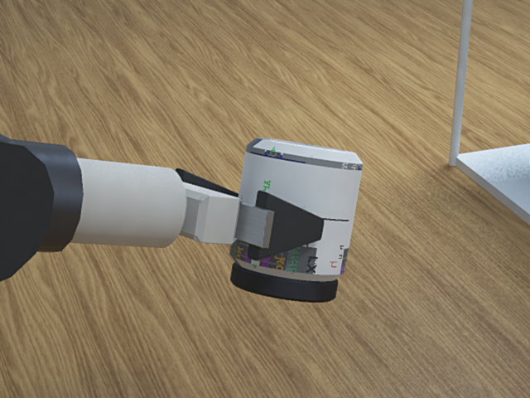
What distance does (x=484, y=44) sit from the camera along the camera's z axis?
196.7cm

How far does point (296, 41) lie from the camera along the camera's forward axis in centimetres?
197.1

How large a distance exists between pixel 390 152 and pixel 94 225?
92.1 cm

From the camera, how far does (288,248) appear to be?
0.721 m

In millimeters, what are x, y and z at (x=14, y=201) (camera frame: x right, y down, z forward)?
(-136, 2, 611)

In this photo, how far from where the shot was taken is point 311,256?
74.9 centimetres

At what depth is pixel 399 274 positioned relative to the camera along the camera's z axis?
1.239m

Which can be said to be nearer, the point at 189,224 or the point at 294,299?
the point at 189,224

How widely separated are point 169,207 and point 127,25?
140.8 cm

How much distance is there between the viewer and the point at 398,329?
3.738 ft

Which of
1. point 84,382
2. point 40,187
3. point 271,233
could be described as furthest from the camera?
point 84,382

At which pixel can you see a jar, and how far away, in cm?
[311, 191], 74.3 cm

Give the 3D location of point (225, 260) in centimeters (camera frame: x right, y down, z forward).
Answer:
(-4.4, 6.9, 126.4)

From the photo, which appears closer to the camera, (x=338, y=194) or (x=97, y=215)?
(x=97, y=215)

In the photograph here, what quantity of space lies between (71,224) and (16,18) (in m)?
1.514

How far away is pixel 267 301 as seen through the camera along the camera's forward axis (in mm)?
1186

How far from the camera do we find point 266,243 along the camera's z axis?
2.270 ft

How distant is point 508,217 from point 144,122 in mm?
557
